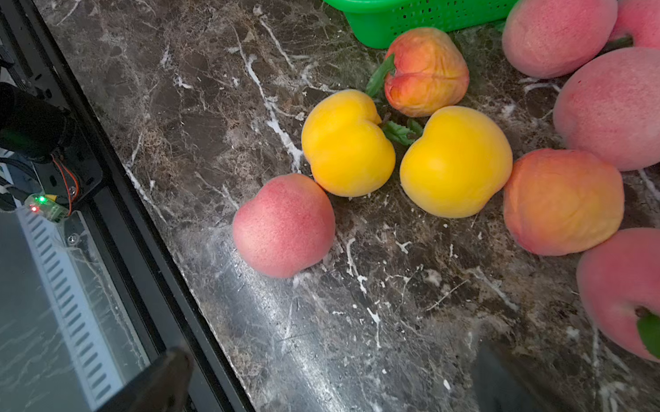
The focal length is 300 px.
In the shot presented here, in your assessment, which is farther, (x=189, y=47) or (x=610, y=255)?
(x=189, y=47)

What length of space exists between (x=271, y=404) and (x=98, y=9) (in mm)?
520

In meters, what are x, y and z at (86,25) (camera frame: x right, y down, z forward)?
(-0.339, -0.235, 0.408)

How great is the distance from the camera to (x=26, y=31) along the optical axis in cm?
42.0

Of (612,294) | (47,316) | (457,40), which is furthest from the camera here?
(47,316)

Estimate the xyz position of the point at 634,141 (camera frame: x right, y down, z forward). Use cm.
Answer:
(20.8, -4.1, 19.8)

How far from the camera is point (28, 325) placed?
1.066ft

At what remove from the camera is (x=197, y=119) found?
0.342 meters

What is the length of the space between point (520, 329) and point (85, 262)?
0.426 m

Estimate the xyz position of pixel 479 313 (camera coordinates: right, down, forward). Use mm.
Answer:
(125, 83, 250)

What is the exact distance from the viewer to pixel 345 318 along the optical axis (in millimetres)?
270

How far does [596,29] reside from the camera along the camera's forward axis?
0.212 metres

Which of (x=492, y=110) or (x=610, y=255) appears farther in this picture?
(x=492, y=110)

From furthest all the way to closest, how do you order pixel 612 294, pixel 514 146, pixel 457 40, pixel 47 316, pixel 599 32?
pixel 47 316, pixel 457 40, pixel 514 146, pixel 599 32, pixel 612 294

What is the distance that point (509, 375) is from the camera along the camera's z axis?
3.17 inches

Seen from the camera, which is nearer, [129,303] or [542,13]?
[542,13]

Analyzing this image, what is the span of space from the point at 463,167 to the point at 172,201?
0.960 feet

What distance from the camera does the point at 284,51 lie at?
337 millimetres

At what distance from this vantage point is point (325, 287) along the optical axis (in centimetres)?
27.9

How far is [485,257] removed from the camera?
25.7cm

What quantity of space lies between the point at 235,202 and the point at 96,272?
162 mm

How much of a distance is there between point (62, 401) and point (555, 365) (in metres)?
0.444

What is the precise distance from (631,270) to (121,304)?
421 millimetres
